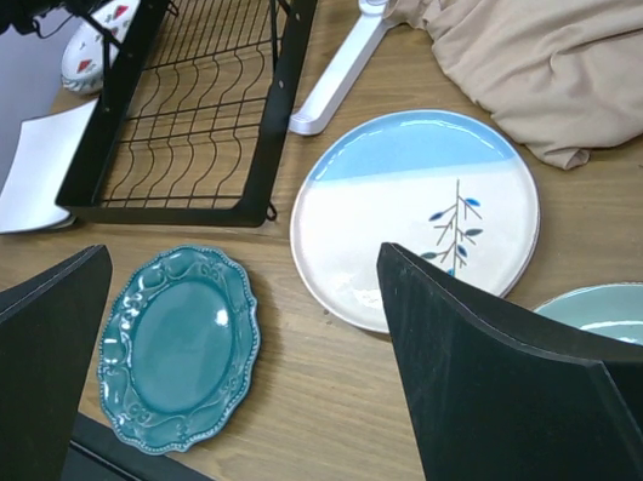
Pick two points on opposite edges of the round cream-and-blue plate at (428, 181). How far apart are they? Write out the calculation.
Actual size ≈ 20.8 cm
Opposite edges: (293, 252), (532, 178)
Apparent size = √((532 - 293)² + (252 - 178)²) = 250 px
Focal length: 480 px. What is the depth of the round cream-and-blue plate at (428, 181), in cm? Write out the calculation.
Distance from the camera = focal length · actual size / apparent size = 480 · 20.8 / 250 = 39.9 cm
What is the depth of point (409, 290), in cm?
11.8
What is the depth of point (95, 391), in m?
0.53
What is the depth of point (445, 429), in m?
0.10
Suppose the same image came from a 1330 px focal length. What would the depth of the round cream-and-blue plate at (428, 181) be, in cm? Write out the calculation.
Distance from the camera = focal length · actual size / apparent size = 1330 · 20.8 / 250 = 110.7 cm
